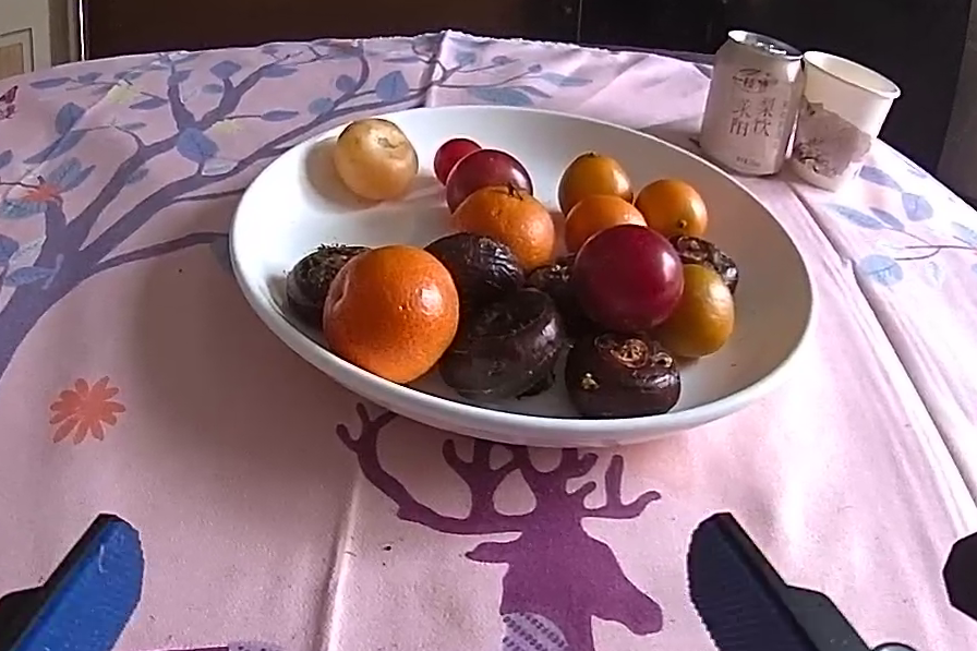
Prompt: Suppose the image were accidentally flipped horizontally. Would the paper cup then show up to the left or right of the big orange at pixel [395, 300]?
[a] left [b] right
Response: a

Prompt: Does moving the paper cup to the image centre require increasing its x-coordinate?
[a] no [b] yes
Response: a

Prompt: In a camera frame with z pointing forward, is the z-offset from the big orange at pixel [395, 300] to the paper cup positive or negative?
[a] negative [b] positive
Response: b

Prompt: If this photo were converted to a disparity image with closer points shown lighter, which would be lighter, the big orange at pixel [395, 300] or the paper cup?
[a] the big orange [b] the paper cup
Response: a

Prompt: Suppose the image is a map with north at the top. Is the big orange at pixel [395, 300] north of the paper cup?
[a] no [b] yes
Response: a

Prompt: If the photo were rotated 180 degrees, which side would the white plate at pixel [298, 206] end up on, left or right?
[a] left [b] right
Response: b

